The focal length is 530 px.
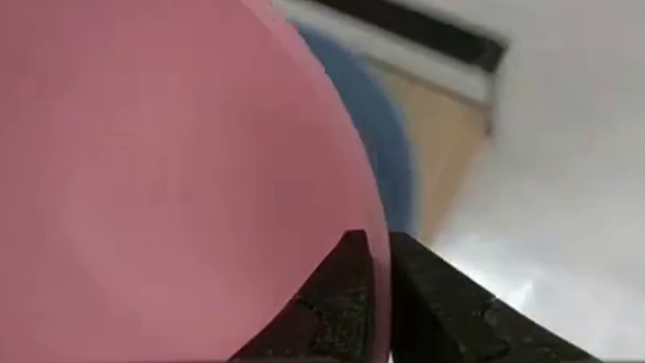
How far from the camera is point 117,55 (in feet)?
0.45

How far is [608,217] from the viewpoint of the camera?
287 mm

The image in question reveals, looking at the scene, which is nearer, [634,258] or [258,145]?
[258,145]

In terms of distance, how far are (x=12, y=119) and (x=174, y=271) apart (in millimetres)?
62

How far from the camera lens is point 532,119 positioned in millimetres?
300

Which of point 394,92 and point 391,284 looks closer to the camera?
point 391,284

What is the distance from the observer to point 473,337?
0.06 m

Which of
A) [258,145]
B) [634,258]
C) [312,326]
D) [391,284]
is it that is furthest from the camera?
[634,258]

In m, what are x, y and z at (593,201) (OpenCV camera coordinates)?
(0.149, 0.011, 0.289)

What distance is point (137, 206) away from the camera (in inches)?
6.17

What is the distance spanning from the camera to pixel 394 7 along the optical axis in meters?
0.33

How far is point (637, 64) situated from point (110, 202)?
0.27 m

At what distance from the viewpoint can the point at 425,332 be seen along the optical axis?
74 mm

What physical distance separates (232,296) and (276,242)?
2.3 cm

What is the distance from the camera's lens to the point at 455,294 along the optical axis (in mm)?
76

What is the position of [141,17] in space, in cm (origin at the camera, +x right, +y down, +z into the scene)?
(-4.3, -3.9, 12.6)

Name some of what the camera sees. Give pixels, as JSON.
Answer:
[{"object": "slate-blue bowl", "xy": [378, 151]}]
